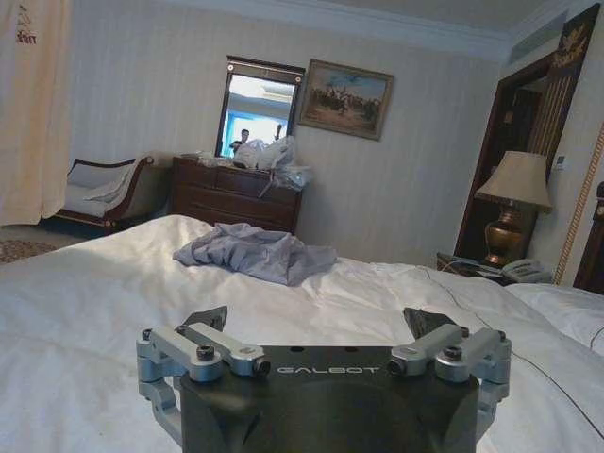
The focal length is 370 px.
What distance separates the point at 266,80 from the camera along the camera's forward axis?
351.5 centimetres

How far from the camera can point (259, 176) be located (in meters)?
3.17

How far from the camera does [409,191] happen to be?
361.3cm

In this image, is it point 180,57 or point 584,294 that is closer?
point 584,294

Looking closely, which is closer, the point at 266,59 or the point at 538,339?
the point at 538,339

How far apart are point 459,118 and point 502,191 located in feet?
5.08

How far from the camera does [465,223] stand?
3.50m

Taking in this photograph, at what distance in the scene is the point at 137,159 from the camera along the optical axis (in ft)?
9.84

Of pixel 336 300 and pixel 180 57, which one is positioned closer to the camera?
pixel 336 300

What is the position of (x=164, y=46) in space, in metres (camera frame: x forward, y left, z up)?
(3.573, 1.297, 1.780)

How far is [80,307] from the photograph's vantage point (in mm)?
735

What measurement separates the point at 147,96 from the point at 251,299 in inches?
133.19

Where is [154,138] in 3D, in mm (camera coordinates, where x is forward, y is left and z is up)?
(3707, 1444, 915)

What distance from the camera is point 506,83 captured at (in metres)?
3.25

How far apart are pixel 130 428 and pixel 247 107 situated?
342.2cm

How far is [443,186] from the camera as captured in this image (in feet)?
11.76

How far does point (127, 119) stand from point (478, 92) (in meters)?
3.43

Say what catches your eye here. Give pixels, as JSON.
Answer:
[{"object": "hanging clothes", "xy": [33, 105]}]
